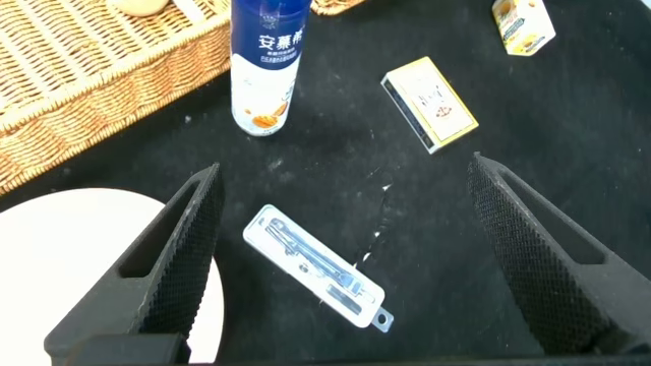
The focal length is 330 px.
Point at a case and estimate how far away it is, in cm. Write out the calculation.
Pixel: (316, 266)
Edge pixels: (252, 219), (377, 314)
Size in the image = sqrt((377 - 252)**2 + (314 - 219)**2) = 157 px
True size ~ 12.6 cm
Distance from the camera = focal length * true size / size in the image = 330 * 12.6 / 157 = 26.5 cm
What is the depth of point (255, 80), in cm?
22.8
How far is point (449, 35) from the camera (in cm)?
41.2
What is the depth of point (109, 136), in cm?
27.7
